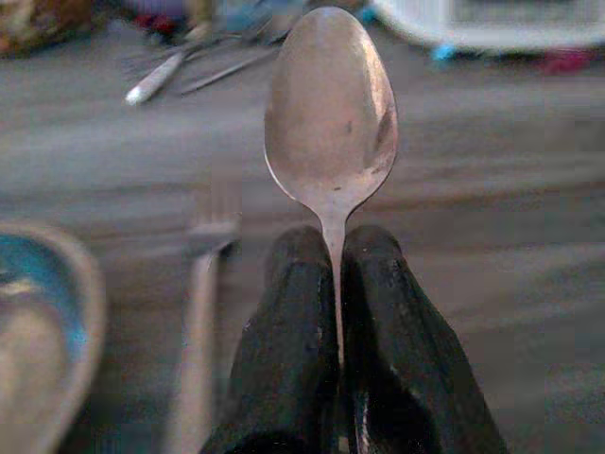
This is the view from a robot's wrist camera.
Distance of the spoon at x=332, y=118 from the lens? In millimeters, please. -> ~119 mm
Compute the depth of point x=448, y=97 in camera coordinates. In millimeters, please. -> ~288 mm
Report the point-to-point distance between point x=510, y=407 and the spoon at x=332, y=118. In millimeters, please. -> ~112 mm
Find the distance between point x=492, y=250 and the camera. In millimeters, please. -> ~177 mm
